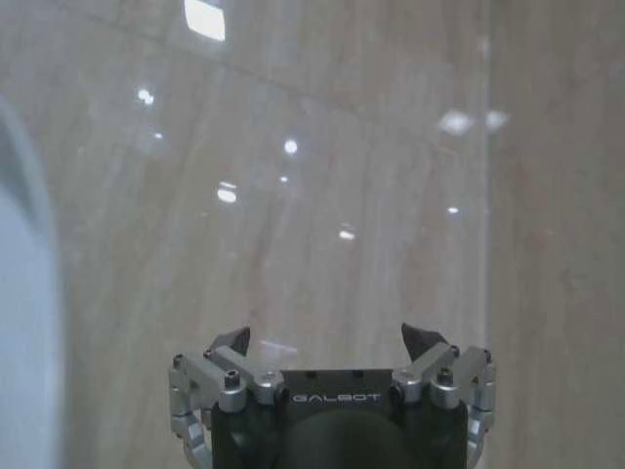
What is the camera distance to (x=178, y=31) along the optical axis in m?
0.57

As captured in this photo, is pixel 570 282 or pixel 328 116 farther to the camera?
pixel 328 116

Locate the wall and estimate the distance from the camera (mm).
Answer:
(326, 337), 511 mm

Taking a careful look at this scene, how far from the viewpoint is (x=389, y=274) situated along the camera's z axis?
1.818 ft

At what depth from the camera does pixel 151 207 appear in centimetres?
49.6

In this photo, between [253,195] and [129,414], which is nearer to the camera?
[129,414]

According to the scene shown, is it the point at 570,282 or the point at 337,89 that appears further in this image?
the point at 337,89

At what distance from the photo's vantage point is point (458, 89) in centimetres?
66.9

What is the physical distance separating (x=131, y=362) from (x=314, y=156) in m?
0.38

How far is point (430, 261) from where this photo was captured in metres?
0.57

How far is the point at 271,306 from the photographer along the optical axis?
0.51m

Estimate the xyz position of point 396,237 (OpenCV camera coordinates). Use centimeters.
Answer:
(15.0, 0.0, 57.2)

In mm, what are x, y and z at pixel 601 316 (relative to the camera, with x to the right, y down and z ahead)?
(375, 77, 407)

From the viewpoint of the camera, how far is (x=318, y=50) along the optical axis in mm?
619

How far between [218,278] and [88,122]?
0.28m

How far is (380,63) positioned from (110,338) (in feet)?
1.97

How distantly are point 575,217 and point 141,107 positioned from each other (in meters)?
0.69

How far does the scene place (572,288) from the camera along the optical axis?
1.469ft
